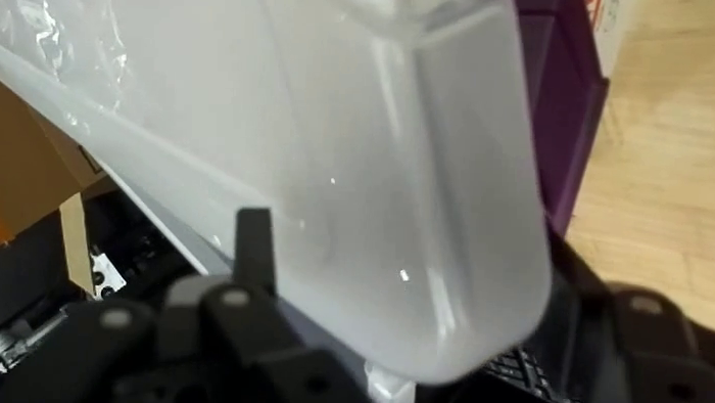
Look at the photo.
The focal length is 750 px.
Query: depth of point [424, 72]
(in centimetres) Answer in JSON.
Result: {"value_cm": 10.6}
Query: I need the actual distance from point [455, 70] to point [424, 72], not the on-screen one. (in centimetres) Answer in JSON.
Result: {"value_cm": 0.5}
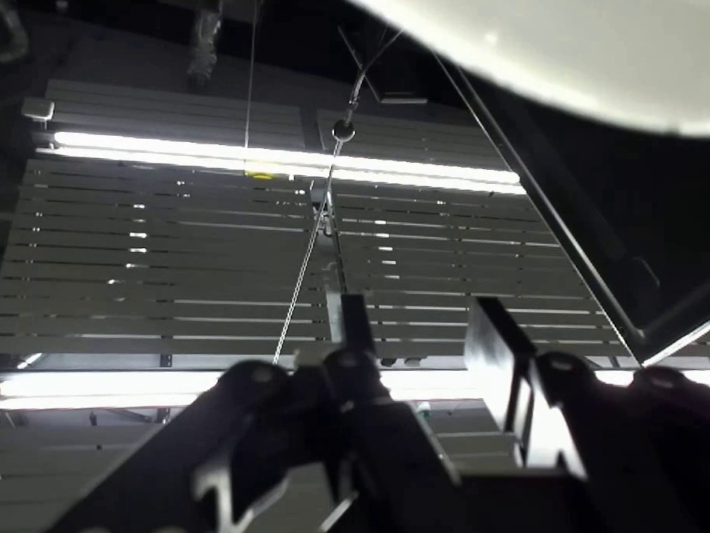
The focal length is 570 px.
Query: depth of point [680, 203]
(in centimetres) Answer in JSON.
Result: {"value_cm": 69.6}
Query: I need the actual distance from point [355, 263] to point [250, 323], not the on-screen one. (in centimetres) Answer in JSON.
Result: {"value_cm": 97.4}
